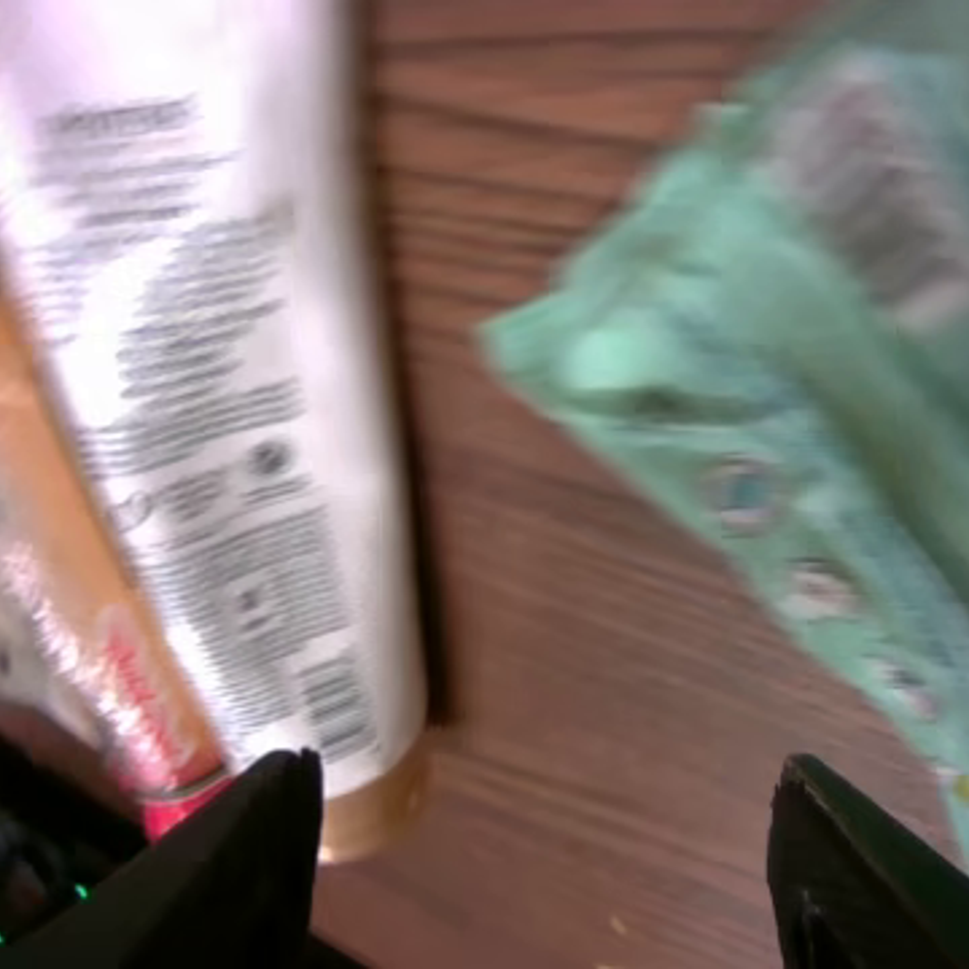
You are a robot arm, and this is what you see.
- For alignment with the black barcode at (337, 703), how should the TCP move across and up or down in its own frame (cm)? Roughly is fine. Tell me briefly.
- It's 5 cm to the left and 5 cm down.
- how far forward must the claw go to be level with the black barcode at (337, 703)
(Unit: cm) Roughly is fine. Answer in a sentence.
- Only counting the approach direction, the black barcode at (337, 703) is forward of the fingertip plane by 8 cm.
